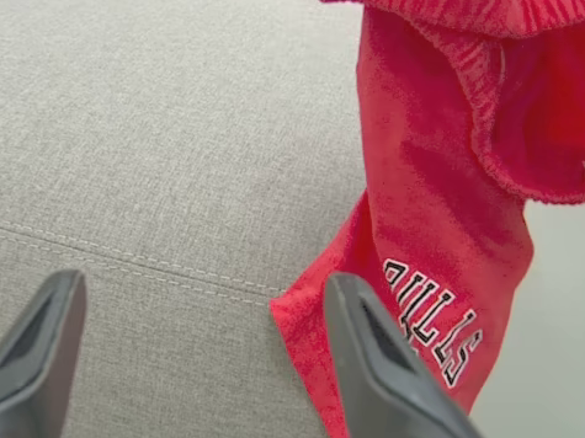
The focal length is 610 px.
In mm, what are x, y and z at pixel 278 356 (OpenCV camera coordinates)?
(-6, 67, 295)

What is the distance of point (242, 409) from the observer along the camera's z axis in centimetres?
29.8

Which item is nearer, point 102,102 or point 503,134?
point 503,134

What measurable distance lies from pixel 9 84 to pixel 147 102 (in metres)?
0.097

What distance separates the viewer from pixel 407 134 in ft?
0.838

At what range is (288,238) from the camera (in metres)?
0.314

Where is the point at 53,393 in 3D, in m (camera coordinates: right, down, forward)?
(-0.034, 0.025, 0.081)

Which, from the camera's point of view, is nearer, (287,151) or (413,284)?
(413,284)

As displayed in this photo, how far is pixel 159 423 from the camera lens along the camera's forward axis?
30.4cm

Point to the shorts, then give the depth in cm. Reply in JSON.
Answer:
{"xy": [471, 83], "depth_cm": 23.6}

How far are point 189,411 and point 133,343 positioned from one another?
45 mm

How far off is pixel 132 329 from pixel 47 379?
0.739ft

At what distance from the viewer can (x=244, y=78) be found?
437 mm

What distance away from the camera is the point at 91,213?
31.0 centimetres

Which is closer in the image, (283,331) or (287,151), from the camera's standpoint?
(283,331)

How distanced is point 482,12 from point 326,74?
0.855ft

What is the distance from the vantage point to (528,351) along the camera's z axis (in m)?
0.796

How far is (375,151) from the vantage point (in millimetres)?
263
